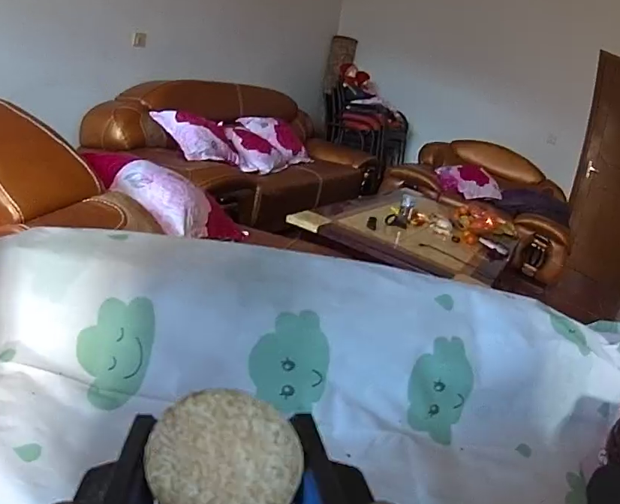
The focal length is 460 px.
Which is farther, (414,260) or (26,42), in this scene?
(26,42)

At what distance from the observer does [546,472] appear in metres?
0.239

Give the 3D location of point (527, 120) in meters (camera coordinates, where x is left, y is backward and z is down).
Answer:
(-2.087, -3.890, -1.271)

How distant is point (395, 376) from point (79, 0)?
8.554ft

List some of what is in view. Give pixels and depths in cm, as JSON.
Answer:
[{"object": "cloud-print tablecloth", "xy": [311, 370], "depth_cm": 25.3}]

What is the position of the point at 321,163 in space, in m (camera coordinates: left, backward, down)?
(-0.097, -3.338, -0.648)

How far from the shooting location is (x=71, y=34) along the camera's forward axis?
205.7 centimetres

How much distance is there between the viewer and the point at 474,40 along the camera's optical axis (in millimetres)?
3926

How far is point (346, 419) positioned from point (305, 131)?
3651 mm

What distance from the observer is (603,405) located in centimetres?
27.9

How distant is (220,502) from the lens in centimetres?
8.2

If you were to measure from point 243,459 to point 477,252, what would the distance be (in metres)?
1.918

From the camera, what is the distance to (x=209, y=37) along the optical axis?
298.5 centimetres

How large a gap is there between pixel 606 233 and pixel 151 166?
163.59 inches

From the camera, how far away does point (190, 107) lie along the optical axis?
8.654 ft

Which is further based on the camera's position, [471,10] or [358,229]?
[471,10]

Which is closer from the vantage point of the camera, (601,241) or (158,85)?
(158,85)

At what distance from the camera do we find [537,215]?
325.3 centimetres
